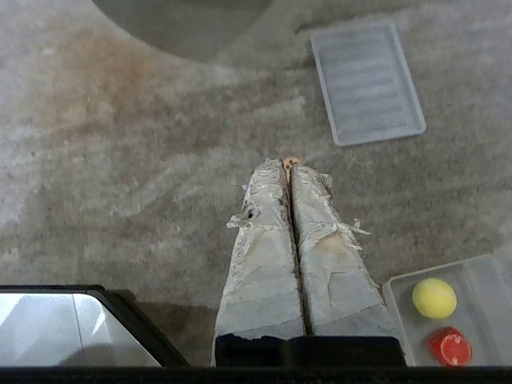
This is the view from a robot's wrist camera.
narrower than 90 mm, the ribbed lid at (367, 82)?
No
In the actual world, the rug at (128, 187) is how far from the red die at (450, 346) in mm? Digits only.
635
From where the camera stands, is the red die at (450, 346) or the rug at (128, 187) closer?
red die
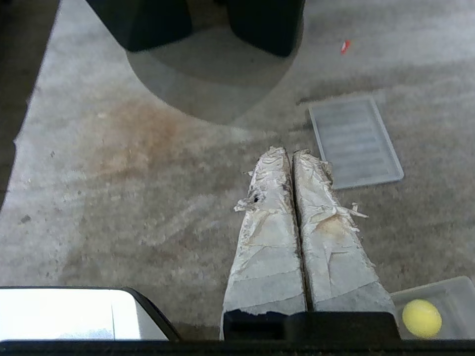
narrower than 110 mm, the lid at (354, 142)?
No
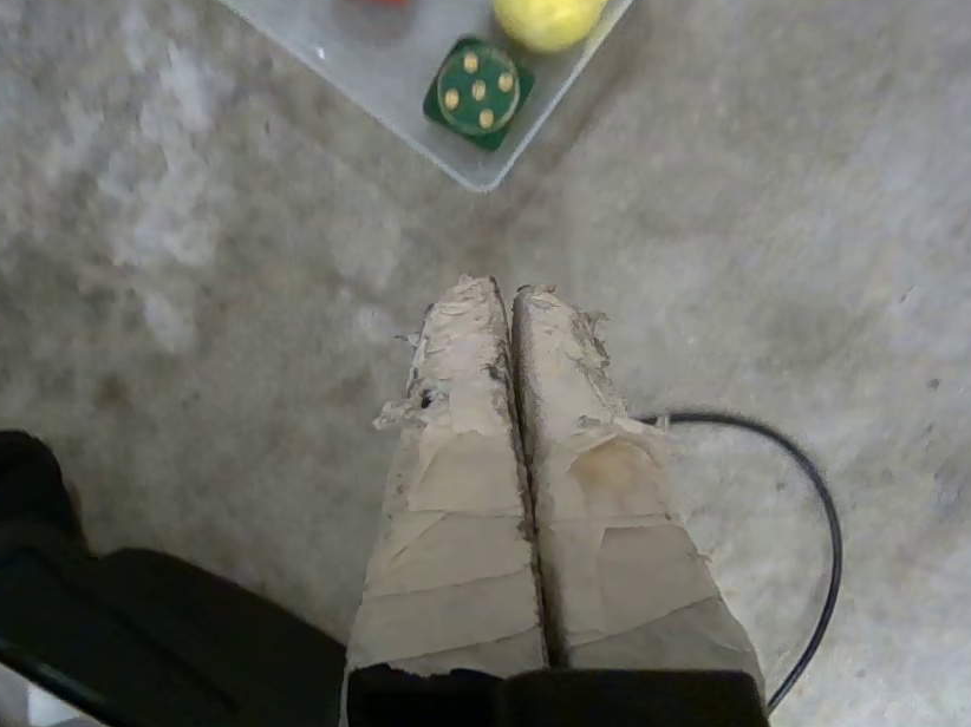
narrower than 98 mm, the green die at (479, 93)?
Yes
